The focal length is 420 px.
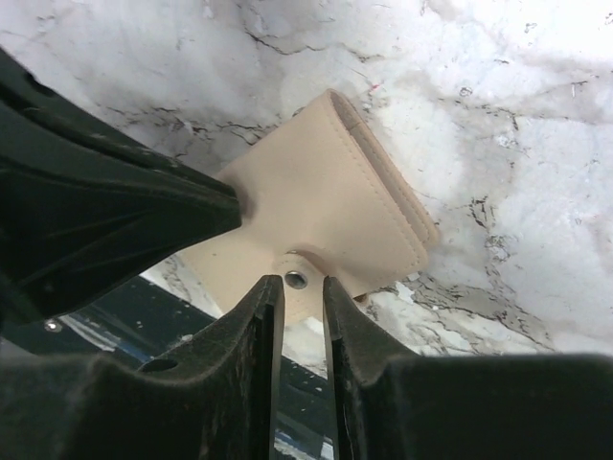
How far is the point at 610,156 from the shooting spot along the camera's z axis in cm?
13.9

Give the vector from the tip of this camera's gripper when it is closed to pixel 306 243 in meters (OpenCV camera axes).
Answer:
(0.001, -0.014, 0.023)

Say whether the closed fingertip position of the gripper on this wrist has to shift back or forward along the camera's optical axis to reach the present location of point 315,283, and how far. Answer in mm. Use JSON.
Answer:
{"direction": "forward", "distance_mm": 24}

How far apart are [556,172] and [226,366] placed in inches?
5.37

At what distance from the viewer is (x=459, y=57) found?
0.14 meters

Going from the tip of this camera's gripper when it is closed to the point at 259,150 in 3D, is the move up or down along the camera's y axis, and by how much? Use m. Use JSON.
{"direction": "up", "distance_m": 0.051}

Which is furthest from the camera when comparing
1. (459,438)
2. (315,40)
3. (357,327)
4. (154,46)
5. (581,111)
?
(154,46)

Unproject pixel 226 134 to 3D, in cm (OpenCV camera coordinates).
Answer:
(-3.5, -4.2, 18.6)

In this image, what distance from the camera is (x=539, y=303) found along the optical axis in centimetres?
16.9

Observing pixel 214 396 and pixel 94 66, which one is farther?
pixel 94 66

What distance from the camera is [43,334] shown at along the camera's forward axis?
0.30 meters

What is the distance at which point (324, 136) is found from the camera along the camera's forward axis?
0.15 m

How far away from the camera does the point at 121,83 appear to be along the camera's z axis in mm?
194

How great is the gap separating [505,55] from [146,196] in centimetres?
12.9

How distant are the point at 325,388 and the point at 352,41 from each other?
17.7cm

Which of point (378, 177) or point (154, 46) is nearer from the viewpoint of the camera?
point (378, 177)

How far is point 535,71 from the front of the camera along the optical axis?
13.7 centimetres

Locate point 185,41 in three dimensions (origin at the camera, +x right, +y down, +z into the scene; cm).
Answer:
(-5.1, -7.9, 17.5)

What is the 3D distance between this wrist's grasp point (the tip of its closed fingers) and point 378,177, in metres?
0.05

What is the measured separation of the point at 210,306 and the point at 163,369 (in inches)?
6.63

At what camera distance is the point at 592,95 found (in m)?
0.13

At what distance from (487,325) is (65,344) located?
0.903ft

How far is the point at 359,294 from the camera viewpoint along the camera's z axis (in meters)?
0.17

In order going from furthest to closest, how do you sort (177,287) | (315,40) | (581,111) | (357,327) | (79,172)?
(177,287) > (315,40) > (581,111) > (79,172) > (357,327)

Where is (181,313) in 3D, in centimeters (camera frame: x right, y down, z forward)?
(-7.3, 4.9, 24.5)

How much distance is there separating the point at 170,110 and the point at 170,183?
2.45 inches

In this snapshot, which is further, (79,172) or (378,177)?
(378,177)
